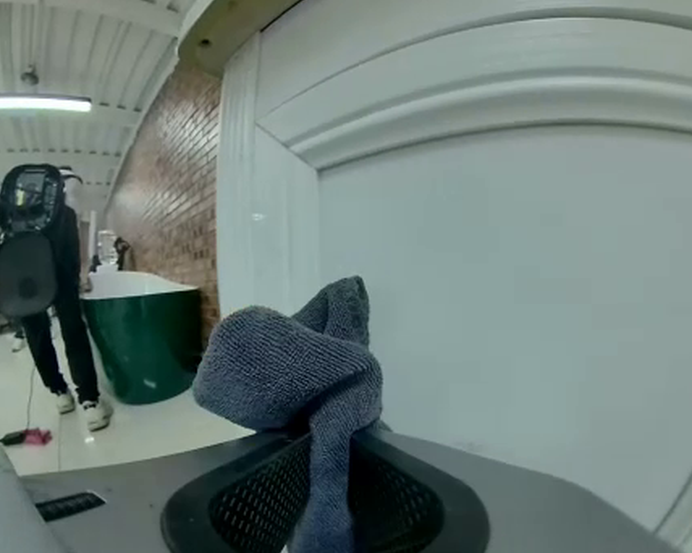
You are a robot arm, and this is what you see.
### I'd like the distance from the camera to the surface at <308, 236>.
Roughly 139 mm.

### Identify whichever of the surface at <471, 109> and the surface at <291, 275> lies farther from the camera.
The surface at <291, 275>.

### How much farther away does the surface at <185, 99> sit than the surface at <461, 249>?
Roughly 1303 mm.

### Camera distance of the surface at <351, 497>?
Roughly 78 mm.

